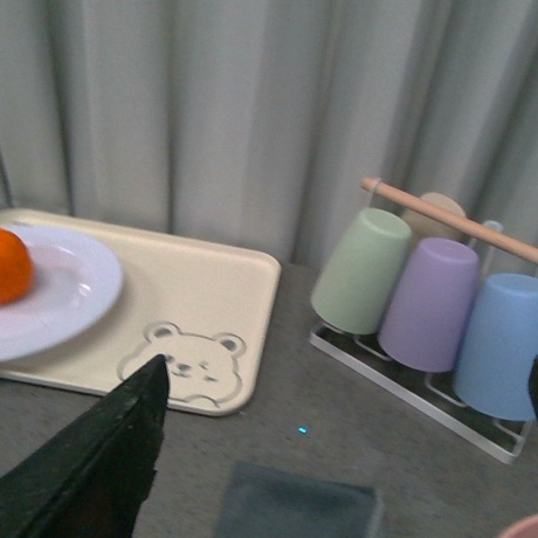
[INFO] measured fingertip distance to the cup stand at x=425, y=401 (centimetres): 38.7
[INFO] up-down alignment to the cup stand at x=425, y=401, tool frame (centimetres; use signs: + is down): 27.4
